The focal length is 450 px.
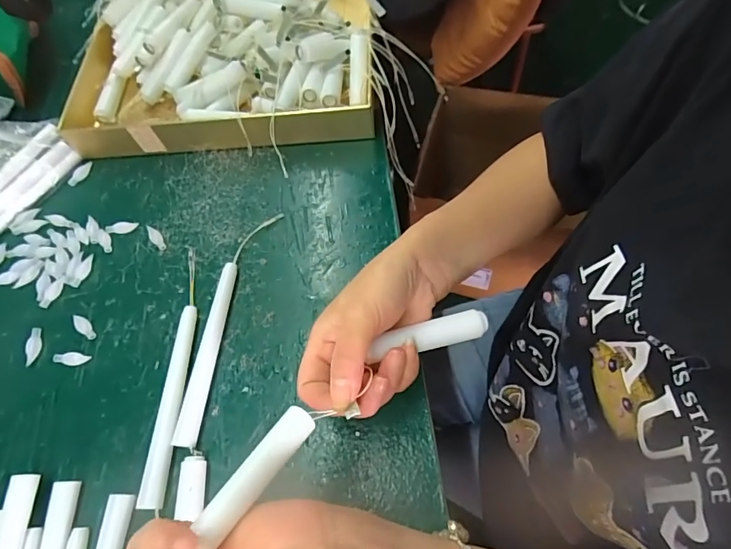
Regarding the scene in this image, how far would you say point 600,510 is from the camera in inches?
11.19

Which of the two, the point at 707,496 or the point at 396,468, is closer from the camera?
the point at 707,496

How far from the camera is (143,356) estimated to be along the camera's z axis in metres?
0.372

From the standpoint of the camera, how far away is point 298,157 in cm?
45.8

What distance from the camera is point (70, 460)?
338 mm

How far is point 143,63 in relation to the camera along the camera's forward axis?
1.611 ft

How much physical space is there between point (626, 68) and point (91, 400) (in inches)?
17.78

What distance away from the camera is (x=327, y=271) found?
0.392 meters

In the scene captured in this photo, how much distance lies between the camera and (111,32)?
516 millimetres

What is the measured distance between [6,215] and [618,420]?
1.804 feet

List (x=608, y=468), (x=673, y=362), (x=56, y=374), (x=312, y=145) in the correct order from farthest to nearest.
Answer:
(x=312, y=145) → (x=56, y=374) → (x=608, y=468) → (x=673, y=362)

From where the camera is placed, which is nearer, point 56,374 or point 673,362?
point 673,362

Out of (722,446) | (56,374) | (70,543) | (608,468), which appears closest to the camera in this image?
(722,446)

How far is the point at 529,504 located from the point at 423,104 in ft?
2.506

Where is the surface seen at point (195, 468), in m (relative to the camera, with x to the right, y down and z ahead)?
(-0.119, 0.135, 0.314)

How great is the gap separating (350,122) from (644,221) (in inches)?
10.95

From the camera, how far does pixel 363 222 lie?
41.5cm

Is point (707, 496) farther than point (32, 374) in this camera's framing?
No

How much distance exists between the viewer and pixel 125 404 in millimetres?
356

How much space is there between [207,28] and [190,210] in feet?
0.710

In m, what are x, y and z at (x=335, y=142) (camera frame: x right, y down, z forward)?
(-0.031, -0.135, 0.460)

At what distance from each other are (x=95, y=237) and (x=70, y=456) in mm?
196

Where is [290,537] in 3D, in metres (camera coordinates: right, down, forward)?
(-0.032, 0.111, 0.189)
